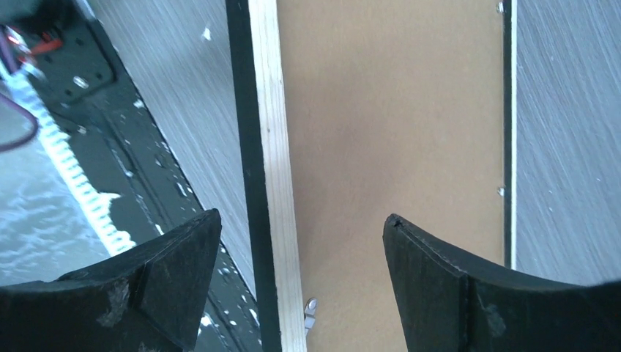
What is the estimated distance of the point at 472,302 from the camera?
70 millimetres

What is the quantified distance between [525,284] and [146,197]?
390 millimetres

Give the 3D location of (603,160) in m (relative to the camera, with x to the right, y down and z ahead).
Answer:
(0.352, -0.023, 0.372)

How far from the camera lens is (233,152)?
370mm

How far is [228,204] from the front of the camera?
0.38 metres

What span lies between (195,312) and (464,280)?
0.09 metres

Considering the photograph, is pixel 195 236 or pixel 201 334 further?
pixel 201 334

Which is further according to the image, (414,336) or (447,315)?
(414,336)

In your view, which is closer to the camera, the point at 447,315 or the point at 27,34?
the point at 447,315

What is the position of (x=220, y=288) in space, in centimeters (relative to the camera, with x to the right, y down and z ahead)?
(-10.7, 13.4, 39.1)

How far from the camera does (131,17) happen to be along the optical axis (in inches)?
13.76

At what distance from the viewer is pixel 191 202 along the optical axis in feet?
1.24

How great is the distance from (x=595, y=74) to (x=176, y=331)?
19.03 inches

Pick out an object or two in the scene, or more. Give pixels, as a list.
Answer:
- board (388, 147)

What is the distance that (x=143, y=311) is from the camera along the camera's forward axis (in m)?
0.08

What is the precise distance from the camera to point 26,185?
1.213 feet

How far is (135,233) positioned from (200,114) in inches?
6.45

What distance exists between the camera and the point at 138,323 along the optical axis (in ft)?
0.25
